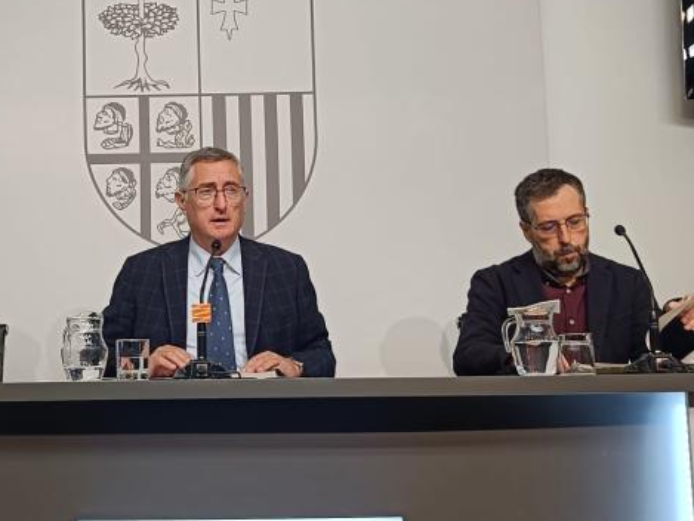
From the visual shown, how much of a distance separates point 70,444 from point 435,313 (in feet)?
6.68

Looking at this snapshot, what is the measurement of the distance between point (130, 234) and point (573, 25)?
1797mm

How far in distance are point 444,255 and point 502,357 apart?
3.78ft

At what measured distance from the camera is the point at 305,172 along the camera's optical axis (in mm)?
3776

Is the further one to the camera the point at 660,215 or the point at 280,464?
the point at 660,215

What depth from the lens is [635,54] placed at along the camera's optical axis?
158 inches

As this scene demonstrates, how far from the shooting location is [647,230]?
394 centimetres

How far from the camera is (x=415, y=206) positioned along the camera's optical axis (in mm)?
3845

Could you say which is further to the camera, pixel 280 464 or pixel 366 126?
pixel 366 126

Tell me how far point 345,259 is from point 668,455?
183cm

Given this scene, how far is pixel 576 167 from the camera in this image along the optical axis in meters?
3.94

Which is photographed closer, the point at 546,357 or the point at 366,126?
the point at 546,357

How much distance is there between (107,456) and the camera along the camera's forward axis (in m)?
1.97

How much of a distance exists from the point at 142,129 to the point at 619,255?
174cm

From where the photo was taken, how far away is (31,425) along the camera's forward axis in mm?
1960

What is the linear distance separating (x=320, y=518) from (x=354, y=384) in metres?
0.29

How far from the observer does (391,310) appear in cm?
379

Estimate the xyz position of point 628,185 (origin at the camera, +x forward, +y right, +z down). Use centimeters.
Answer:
(395, 100, -27)

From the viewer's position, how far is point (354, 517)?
2.02 m

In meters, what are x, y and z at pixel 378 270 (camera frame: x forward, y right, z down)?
(3.80, 0.11, 0.03)

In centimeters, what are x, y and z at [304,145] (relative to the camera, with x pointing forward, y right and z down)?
(379, -16, -41)
